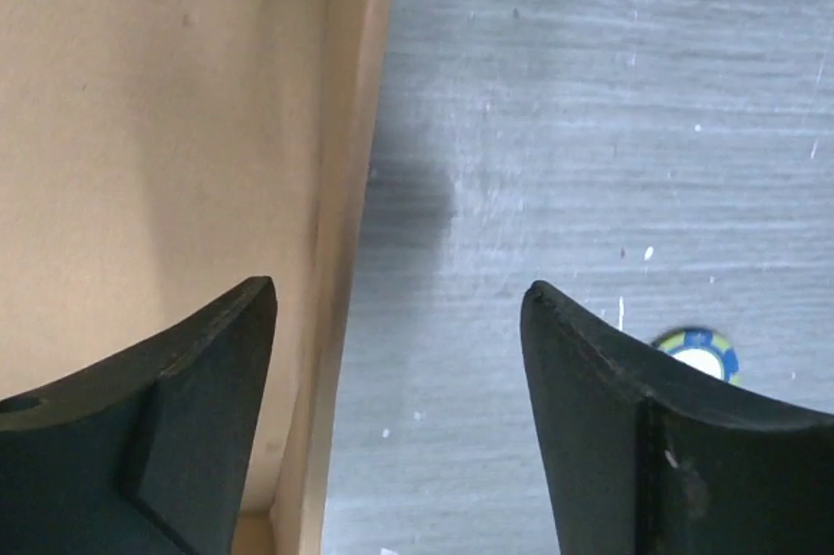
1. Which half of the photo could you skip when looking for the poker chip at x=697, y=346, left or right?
left
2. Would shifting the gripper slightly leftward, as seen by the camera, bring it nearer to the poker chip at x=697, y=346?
no
